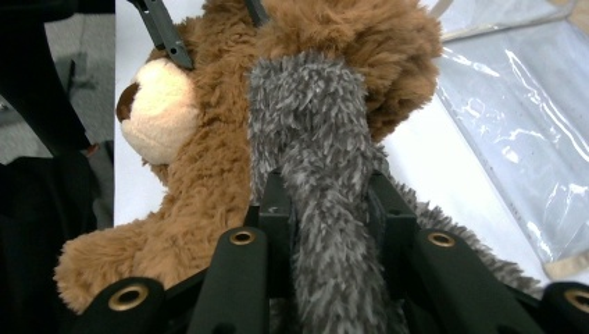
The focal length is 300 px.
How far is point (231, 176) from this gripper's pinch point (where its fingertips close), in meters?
0.05

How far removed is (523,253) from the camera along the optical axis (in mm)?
215

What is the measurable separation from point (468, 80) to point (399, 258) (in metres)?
0.29

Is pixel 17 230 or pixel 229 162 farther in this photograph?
pixel 17 230

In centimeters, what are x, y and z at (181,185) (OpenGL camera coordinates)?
(-5.6, -0.9, -15.0)

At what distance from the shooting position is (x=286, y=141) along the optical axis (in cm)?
9.5

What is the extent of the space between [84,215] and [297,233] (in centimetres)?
32.0

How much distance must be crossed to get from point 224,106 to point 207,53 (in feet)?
0.11

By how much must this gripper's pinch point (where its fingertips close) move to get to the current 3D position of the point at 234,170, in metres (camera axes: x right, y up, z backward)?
(-0.038, 0.007, -0.037)

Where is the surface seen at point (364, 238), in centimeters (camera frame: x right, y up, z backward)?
(1.8, -1.7, -7.5)

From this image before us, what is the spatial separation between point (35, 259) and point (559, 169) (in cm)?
44.9

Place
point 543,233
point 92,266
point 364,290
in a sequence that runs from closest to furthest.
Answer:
1. point 364,290
2. point 92,266
3. point 543,233

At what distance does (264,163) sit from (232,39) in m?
0.10

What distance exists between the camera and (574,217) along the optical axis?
22.8cm

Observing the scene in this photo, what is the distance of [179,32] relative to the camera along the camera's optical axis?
18.0 centimetres

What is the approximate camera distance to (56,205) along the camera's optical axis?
11.97 inches

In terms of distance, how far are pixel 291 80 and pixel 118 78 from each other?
10.86 inches

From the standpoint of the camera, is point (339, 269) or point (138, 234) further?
point (138, 234)

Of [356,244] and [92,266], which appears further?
[92,266]

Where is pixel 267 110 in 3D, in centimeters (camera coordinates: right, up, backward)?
(-0.9, 1.9, -9.9)

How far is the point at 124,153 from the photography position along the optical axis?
0.854ft

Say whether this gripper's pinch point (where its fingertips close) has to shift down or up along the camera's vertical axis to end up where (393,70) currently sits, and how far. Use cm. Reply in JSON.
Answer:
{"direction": "up", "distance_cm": 4.2}

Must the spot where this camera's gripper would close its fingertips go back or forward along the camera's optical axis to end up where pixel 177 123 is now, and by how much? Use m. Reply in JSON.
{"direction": "forward", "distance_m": 0.043}

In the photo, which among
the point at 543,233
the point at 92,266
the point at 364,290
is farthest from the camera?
the point at 543,233

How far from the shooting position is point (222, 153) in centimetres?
15.2

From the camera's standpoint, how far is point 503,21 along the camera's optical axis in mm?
344

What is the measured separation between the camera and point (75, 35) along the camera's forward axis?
4.529 ft
